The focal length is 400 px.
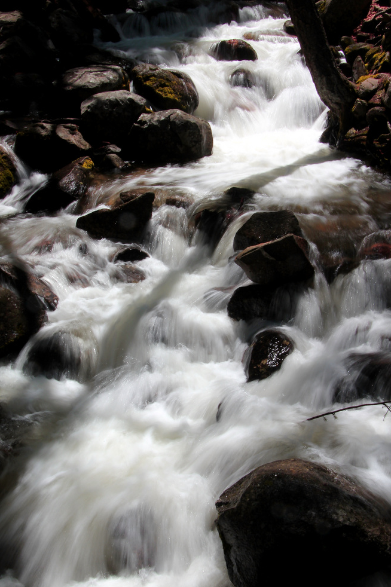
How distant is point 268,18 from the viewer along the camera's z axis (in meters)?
14.4

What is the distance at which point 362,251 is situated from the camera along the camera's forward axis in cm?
493

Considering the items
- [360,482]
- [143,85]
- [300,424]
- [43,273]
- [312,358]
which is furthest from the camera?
[143,85]

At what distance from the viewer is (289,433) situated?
3036 mm

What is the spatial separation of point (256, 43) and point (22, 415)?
12.8m

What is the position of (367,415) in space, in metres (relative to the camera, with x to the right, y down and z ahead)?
(1.33, 0.95, 3.10)

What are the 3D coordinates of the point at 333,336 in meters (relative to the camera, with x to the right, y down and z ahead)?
(1.42, 0.45, 4.11)

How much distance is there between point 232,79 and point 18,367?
939 centimetres

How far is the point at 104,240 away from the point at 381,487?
4.77 meters

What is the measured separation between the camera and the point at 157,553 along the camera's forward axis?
101 inches

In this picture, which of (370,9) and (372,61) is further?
(370,9)

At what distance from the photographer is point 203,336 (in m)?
4.40

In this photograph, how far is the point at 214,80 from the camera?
34.4 feet

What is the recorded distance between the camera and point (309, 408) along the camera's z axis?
3.39 meters

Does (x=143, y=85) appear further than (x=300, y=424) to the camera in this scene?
Yes

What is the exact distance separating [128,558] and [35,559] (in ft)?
2.10

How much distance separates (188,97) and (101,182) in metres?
3.61

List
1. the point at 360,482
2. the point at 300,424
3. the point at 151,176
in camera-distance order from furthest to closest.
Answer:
1. the point at 151,176
2. the point at 300,424
3. the point at 360,482

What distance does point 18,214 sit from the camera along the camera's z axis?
688 centimetres

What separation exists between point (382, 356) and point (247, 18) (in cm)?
1514

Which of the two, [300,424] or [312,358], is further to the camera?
[312,358]

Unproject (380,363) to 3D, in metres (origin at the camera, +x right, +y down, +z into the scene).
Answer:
(1.60, 0.61, 3.46)

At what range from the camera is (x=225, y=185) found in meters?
6.71
